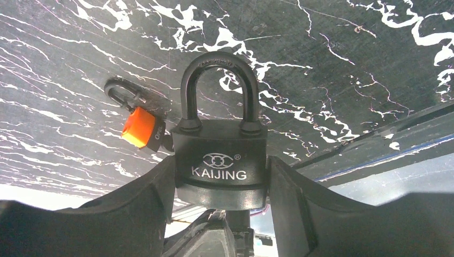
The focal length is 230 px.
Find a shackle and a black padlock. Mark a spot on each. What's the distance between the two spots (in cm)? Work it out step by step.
Shackle: pixel (218, 59), depth: about 11.1 cm
Black padlock: pixel (221, 178), depth: about 13.1 cm
Gap in the image plane: about 6.1 cm
Depth gap = 13.1 - 11.1 = 2.0 cm
Total distance = sqrt(gap in the image plane^2 + depth gap^2) = sqrt(6.1^2 + 2.0^2) = 6.4 cm
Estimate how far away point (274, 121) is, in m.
0.298
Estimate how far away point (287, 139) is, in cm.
33.3
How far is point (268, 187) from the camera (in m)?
0.135
